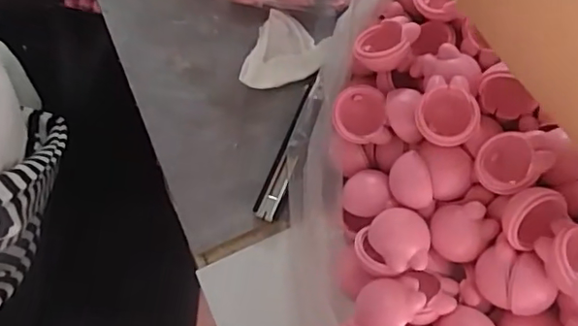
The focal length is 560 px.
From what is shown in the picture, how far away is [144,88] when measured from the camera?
34.5 centimetres

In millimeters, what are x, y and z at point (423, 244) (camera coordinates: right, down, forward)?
(63, 38, 258)

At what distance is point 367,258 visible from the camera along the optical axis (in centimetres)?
26.5

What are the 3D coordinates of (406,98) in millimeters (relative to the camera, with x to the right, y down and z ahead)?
(59, -32, 277)

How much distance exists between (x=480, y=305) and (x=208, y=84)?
7.78 inches

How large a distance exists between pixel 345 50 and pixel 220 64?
3.10 inches

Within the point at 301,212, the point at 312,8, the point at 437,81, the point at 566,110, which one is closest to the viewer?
the point at 566,110

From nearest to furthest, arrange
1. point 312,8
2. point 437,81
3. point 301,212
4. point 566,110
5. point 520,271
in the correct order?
1. point 566,110
2. point 520,271
3. point 437,81
4. point 301,212
5. point 312,8

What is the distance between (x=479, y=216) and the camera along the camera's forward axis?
0.838 ft

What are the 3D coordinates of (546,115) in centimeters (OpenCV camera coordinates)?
(12.2, -2.2, 25.8)

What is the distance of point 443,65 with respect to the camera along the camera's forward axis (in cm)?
27.3

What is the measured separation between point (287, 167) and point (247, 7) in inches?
4.31

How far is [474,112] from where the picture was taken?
0.26 metres

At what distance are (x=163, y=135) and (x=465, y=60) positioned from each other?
177 millimetres

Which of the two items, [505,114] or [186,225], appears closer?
[505,114]

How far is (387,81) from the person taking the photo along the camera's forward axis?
292mm

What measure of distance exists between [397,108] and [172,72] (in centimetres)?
14.5

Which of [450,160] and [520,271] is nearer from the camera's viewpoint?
[520,271]

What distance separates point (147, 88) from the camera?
344mm

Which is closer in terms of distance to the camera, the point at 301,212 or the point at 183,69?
the point at 301,212

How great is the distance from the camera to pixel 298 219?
30.7 cm

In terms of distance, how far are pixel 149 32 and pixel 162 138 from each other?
70mm

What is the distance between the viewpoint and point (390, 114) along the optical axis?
278 millimetres
